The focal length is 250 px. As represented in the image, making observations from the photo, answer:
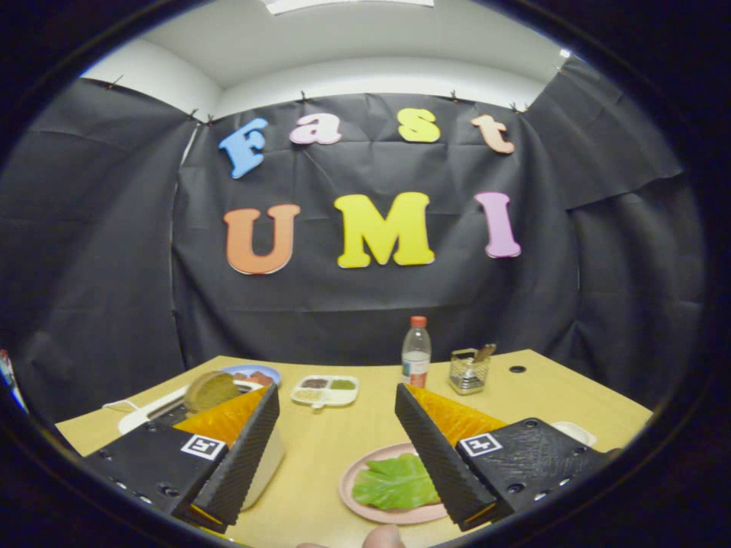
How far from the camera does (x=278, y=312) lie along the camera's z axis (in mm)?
869

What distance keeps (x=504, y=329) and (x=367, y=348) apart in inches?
22.86

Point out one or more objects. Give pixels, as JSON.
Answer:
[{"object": "pink tray", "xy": [349, 480]}]

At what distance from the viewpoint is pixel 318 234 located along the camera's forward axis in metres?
0.907

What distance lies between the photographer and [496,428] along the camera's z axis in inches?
3.00

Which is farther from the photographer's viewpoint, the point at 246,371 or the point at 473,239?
the point at 473,239

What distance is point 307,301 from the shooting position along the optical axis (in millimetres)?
883

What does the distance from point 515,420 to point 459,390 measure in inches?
7.47

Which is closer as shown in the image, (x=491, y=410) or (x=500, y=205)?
(x=491, y=410)

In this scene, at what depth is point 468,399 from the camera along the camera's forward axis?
47.0 cm

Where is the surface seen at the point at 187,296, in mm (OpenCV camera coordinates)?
(-725, 104, 810)

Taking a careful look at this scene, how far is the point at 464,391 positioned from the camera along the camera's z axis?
49.7 centimetres

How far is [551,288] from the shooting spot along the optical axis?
33.12 inches

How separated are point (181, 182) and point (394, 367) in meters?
1.245

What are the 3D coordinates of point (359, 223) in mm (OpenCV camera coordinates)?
(-20, -220, 914)

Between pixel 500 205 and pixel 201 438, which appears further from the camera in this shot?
pixel 500 205

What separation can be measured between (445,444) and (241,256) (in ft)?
3.152

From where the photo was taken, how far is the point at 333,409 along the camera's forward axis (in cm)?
46.7
